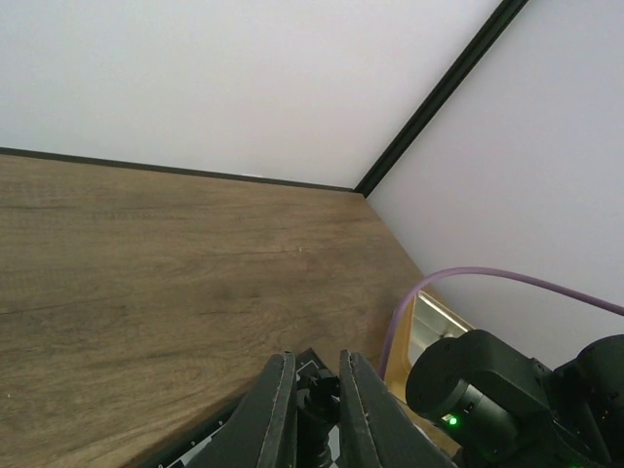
**Along the optical axis, what's the offset from point (505,375) to point (339,333)?**
13.0 in

**Guess how far point (497,19) is from the lens.**
29.3 in

**How much distance lies between point (219,157) and point (566,47), point to point?**
25.7 in

**Roughly how much farther back than point (50,343) is point (219,157)?**
13.3 in

**Please report the distance between the lens and point (566,47).**
26.6 in

**Estimate the distance from the camera to point (535,207).**
28.1 in

**Can you measure point (50,343) to point (339,333)?**
13.8 in

